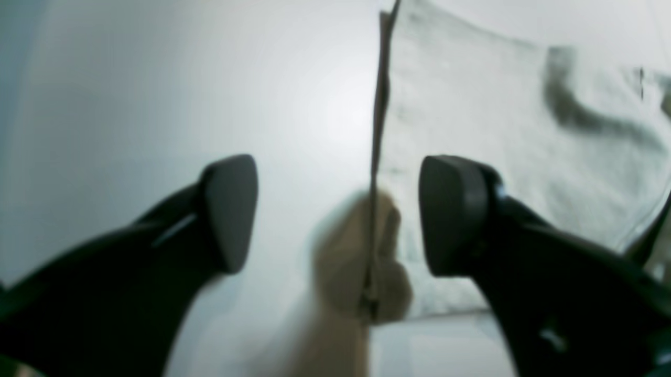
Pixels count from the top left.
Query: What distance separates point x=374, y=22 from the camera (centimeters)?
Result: 13.4 cm
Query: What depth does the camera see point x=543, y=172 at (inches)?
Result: 6.2 in
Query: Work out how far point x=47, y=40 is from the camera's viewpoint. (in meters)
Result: 0.094 m
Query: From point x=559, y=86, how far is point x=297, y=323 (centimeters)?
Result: 19.5 cm
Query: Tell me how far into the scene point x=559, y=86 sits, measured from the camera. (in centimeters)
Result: 16.8 cm
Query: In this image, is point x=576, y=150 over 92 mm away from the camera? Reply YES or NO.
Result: YES
